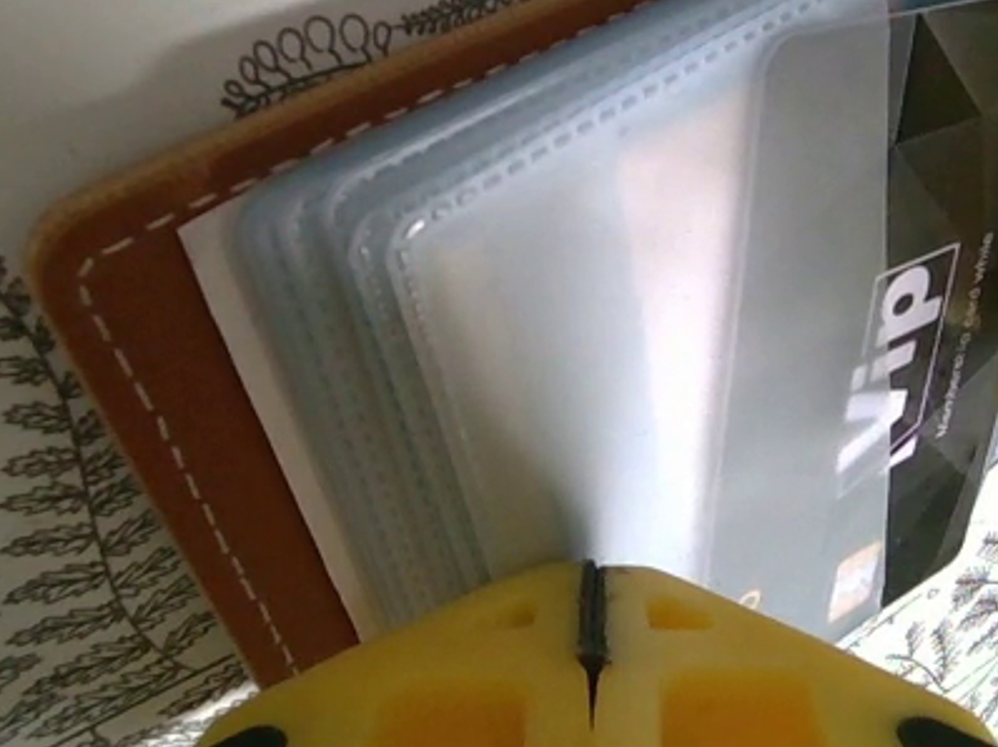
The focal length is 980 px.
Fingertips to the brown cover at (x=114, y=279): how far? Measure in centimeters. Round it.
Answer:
It measures 5 cm.
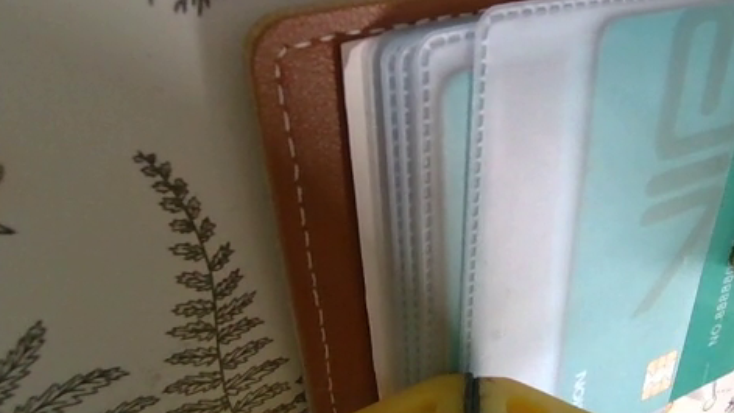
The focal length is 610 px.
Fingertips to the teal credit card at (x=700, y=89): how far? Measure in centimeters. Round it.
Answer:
It measures 6 cm.
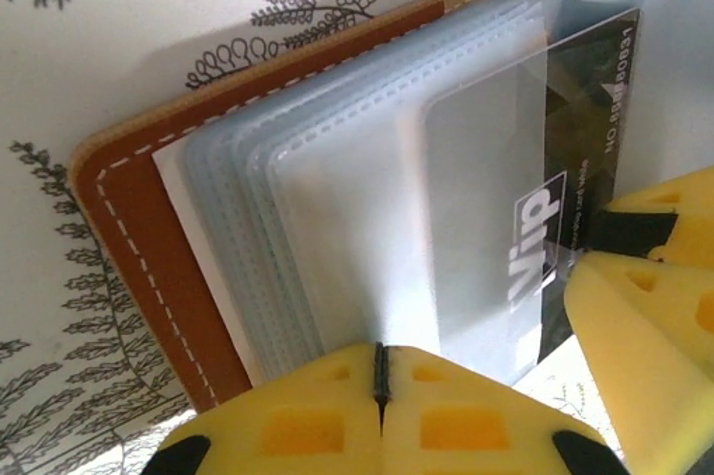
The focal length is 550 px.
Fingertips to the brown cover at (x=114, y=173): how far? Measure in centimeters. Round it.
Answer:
It measures 6 cm.
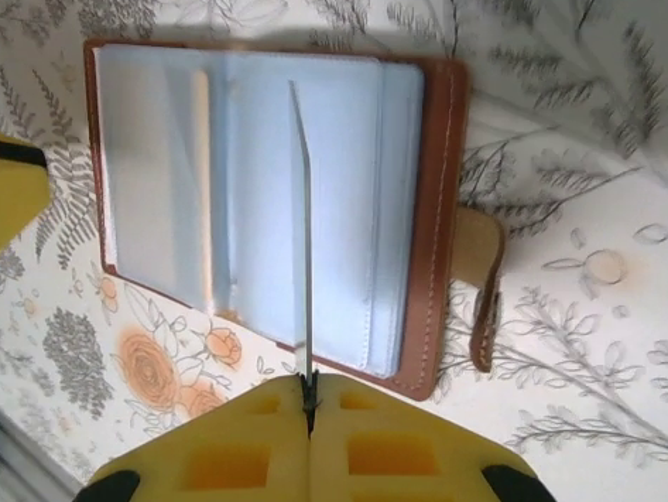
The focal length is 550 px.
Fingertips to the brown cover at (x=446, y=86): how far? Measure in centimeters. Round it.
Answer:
It measures 9 cm.
